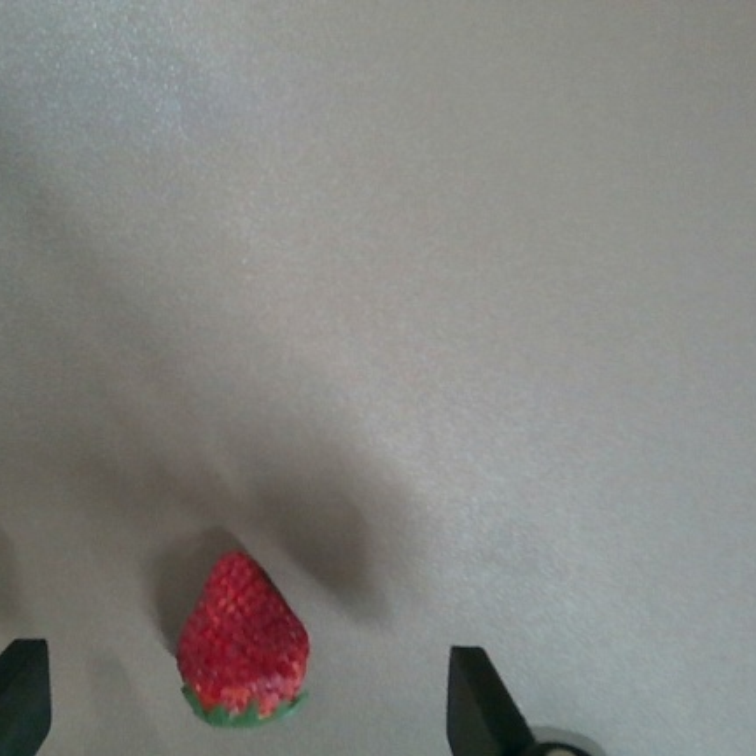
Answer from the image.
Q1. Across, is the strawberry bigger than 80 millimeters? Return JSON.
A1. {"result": false}

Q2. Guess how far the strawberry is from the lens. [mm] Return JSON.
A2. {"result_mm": 154}

